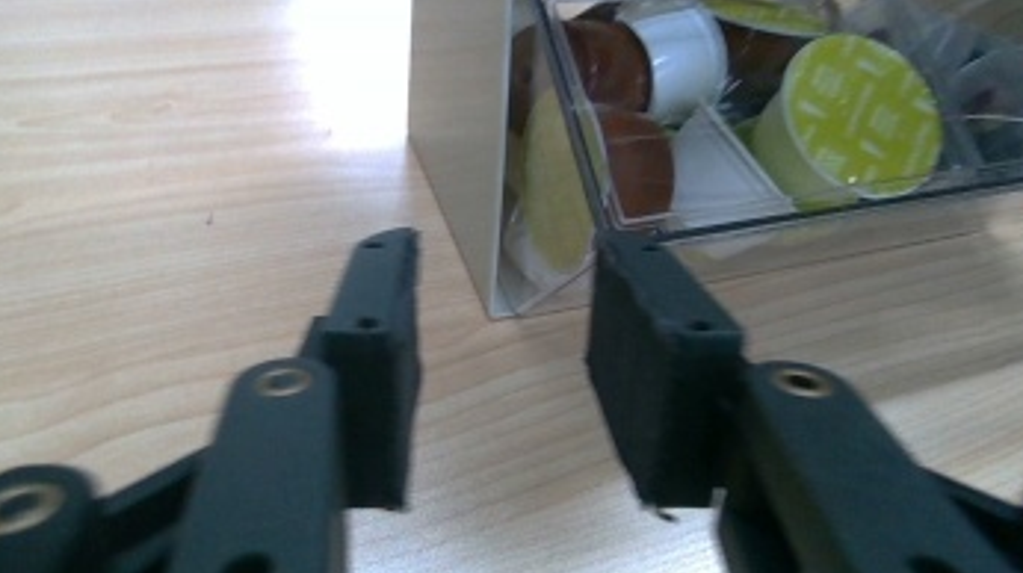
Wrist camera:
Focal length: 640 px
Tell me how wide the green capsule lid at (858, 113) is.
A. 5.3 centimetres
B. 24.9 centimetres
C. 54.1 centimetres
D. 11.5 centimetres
A.
